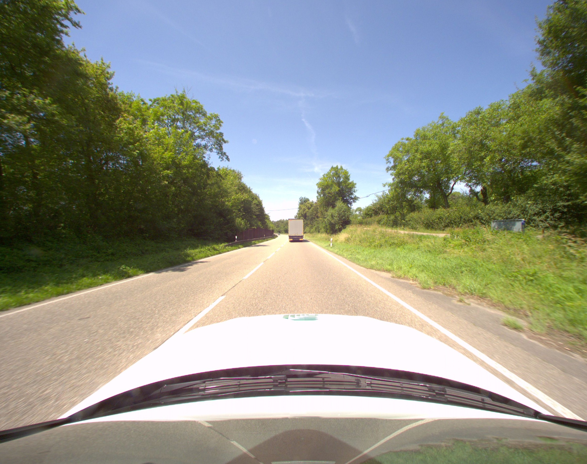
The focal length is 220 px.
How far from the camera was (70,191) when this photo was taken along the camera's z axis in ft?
34.7

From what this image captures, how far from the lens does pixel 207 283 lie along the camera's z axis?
681 centimetres

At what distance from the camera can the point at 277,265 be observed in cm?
1026

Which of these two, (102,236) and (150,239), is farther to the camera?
(150,239)

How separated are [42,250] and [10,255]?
1.08m

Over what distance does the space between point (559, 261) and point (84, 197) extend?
1834 centimetres

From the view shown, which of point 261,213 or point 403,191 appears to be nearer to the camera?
point 403,191

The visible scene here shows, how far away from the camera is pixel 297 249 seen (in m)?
20.2

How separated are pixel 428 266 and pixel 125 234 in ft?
56.2

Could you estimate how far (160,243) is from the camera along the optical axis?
54.5ft

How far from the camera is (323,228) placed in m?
57.5

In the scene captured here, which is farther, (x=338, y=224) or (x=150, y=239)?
(x=338, y=224)

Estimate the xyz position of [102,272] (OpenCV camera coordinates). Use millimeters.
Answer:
(-6928, 1480, 7801)

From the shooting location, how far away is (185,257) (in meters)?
12.7

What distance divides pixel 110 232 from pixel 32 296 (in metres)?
8.89

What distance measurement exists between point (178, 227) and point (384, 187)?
27973mm

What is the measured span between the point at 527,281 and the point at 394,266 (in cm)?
357

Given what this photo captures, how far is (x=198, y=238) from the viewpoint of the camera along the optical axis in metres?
23.5

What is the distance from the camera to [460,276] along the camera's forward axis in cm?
597

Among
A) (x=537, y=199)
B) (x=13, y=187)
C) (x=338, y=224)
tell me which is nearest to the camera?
(x=13, y=187)

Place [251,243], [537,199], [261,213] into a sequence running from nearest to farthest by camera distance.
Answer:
1. [537,199]
2. [251,243]
3. [261,213]

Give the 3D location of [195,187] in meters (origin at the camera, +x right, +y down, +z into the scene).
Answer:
(-9.76, -4.04, 20.91)

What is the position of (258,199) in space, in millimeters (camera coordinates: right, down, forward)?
(-11242, -8852, 63545)
